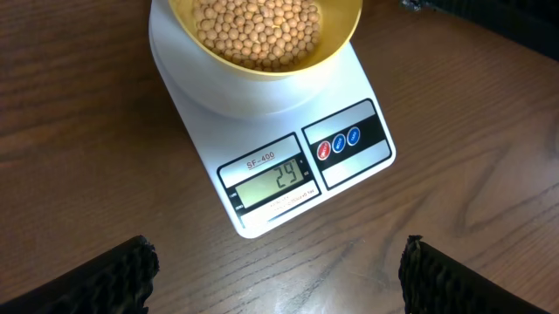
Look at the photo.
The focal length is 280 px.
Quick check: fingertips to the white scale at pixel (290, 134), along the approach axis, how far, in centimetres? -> approx. 14.0 centimetres
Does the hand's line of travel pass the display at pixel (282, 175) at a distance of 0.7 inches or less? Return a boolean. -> false
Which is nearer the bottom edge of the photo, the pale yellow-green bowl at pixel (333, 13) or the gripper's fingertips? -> the gripper's fingertips
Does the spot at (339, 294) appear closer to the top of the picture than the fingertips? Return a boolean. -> false
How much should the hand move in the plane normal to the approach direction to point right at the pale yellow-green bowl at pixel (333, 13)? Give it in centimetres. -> right 3.7 centimetres, up 7.6 centimetres
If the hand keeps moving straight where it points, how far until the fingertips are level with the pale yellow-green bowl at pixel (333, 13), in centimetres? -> approx. 15.6 centimetres
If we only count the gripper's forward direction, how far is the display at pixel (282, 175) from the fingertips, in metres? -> approx. 0.125 metres
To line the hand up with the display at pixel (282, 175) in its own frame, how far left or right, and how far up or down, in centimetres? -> right 0.1 centimetres, down 4.0 centimetres
